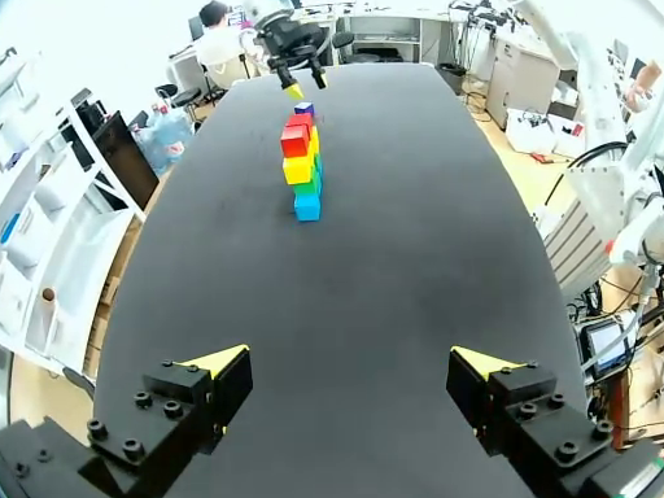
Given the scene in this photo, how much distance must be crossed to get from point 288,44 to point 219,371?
566 mm

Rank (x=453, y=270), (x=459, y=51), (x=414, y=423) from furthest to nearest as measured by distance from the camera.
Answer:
(x=459, y=51), (x=453, y=270), (x=414, y=423)

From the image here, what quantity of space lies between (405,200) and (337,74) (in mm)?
575

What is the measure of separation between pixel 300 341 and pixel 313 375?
0.041m

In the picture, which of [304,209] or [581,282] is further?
[581,282]

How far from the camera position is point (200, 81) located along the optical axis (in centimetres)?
240.5

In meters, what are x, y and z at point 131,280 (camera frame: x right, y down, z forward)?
(-0.337, 0.052, 0.366)

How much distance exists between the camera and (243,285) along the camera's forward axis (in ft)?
1.115

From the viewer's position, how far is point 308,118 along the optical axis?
336 mm

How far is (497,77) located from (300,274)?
2.302m

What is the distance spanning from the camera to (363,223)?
0.373 meters

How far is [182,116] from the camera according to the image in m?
1.770

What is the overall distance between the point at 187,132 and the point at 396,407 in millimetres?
2334

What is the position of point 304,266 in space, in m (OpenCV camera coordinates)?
(-0.035, 0.022, 0.346)

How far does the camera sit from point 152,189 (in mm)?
1747

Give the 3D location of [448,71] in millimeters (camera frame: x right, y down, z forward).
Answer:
(1019, -1610, 1925)

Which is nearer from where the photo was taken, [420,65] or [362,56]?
[420,65]

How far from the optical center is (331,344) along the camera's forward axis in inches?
11.21

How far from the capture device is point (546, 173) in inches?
57.35

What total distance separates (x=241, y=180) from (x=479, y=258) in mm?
404

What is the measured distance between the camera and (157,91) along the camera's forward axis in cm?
173.1

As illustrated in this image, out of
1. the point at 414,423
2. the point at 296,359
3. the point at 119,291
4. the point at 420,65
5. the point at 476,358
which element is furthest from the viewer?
the point at 420,65

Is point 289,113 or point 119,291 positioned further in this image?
point 289,113
